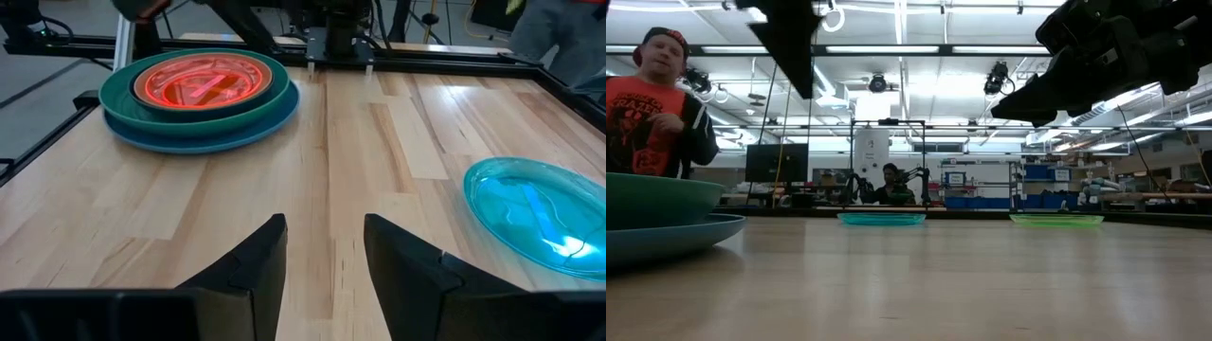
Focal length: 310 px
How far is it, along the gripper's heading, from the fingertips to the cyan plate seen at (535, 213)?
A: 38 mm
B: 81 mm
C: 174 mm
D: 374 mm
C
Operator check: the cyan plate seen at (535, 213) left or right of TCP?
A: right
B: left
A
